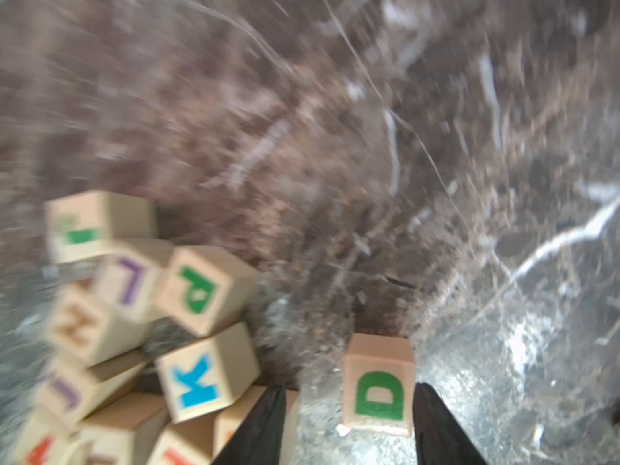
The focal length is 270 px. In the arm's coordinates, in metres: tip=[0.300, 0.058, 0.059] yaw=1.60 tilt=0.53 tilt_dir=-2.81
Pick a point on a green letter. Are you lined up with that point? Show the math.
Green letter: pixel (376, 378)
Spot straight below the gripper: (357, 367)
Gap right in the picture ≈ 0.009 m
Gap up in the picture ≈ -0.003 m
Picture right, in the arm's axes = (cos(yaw), sin(yaw)) = (cos(1.60), sin(1.60)) = (-0.029, 1.000)
Picture up, in the arm's axes = (-sin(yaw), cos(yaw)) = (-1.000, -0.029)
Move = gap right * picture right + gap up * picture up = 0.009 * (-0.029, 1.000) + (-0.003) * (-1.000, -0.029) = (0.003, 0.009) m
Goal = tip + move = (0.300, 0.058) + (0.003, 0.009) = (0.303, 0.067) m
Length of the move = sqrt(0.003^2 + 0.009^2) = 0.009 m
Lined up (within 0.02 m)? 0.009 < 0.02, so yes
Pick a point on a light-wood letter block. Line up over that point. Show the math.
Light-wood letter block: pixel (206, 373)
Spot straight below the gripper: (357, 367)
Gap right in the picture ≈ -0.068 m
Gap up in the picture ≈ -0.006 m
Picture right, in the arm's axes = (cos(yaw), sin(yaw)) = (cos(1.60), sin(1.60)) = (-0.029, 1.000)
Picture up, in the arm's axes = (-sin(yaw), cos(yaw)) = (-1.000, -0.029)
Move = gap right * picture right + gap up * picture up = -0.068 * (-0.029, 1.000) + (-0.006) * (-1.000, -0.029) = (0.008, -0.068) m
Goal = tip + move = (0.300, 0.058) + (0.008, -0.068) = (0.308, -0.010) m
Length of the move = sqrt(0.008^2 + (-0.068)^2) = 0.068 m
Lined up to begin with (within 0.02 m)? 0.068 >= 0.02, so no
